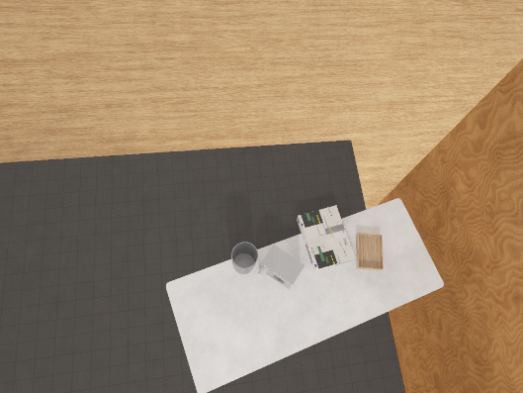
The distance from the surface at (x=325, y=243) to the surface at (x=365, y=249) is 10.0 centimeters.
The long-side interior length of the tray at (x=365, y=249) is 7.6 centimeters.
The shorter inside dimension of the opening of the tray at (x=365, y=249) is 5.4 centimeters.
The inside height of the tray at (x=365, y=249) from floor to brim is 1.4 centimeters.
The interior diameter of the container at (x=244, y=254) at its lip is 4.9 centimeters.
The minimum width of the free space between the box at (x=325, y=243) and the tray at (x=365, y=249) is 0.9 centimeters.
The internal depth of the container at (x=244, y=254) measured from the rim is 8.1 centimeters.
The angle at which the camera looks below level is 69°.
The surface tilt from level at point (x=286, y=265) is 0°.
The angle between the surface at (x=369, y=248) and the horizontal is 0°.
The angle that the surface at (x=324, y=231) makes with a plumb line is 90°.
